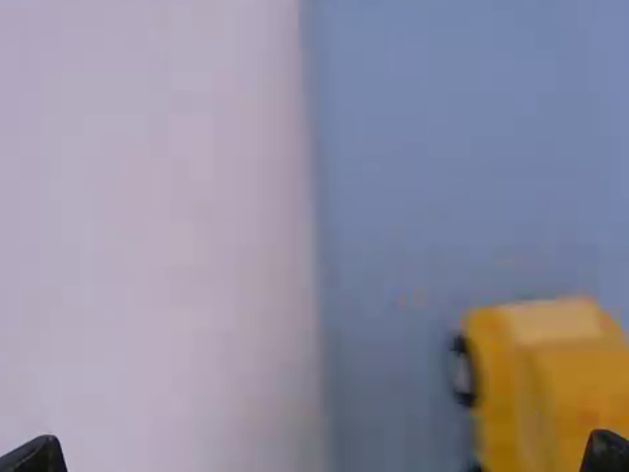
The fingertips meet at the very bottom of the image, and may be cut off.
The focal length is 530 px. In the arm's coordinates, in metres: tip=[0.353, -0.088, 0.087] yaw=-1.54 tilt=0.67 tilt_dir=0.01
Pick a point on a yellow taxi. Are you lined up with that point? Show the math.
Yellow taxi: pixel (542, 420)
Where the gripper would land if lowered straight down: (323, 422)
Error right in the image ≈ 0.069 m
Error up in the image ≈ 0.003 m
Image right, in the arm's axes = (cos(yaw), sin(yaw)) = (cos(-1.54), sin(-1.54)) = (0.031, -1.000)
Image up, in the arm's axes = (-sin(yaw), cos(yaw)) = (1.000, 0.031)
Move = error right × image right + error up × image up = 0.069 × (0.031, -1.000) + 0.003 × (1.000, 0.031) = (0.005, -0.069) m
Goal = tip + move = (0.353, -0.088) + (0.005, -0.069) = (0.358, -0.157) m
Length of the move = √(0.005² + (-0.069)²) = 0.069 m
Lined up (within 0.02 m)? 0.069 ≥ 0.02, so no
